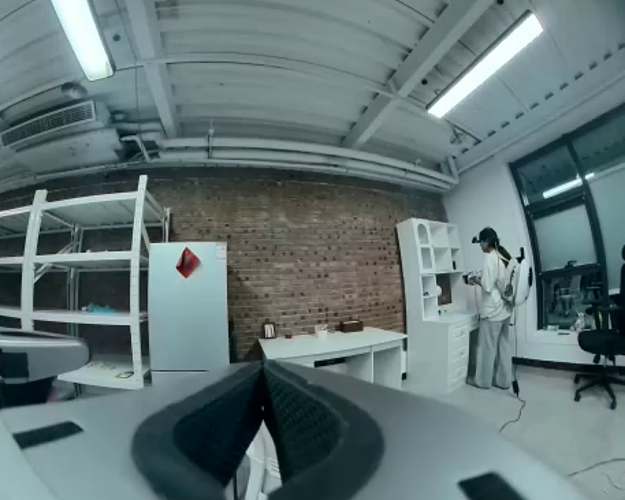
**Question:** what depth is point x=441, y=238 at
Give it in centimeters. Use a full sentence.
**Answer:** Point x=441, y=238 lies at roughly 254.4 centimeters from the camera.

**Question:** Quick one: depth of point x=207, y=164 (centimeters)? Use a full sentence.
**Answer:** Point x=207, y=164 sits 187.3 centimeters from the camera.

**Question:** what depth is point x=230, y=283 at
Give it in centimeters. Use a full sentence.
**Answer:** The camera is separated from point x=230, y=283 by 175.4 centimeters.

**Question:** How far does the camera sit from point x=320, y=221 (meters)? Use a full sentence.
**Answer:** The z-distance from the camera to point x=320, y=221 is 2.241 meters.

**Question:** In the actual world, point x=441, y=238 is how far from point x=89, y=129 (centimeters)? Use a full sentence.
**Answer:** A string stretched from point x=441, y=238 to point x=89, y=129 would measure 391.1 centimeters.

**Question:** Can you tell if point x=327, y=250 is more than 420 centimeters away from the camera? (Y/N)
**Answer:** N.

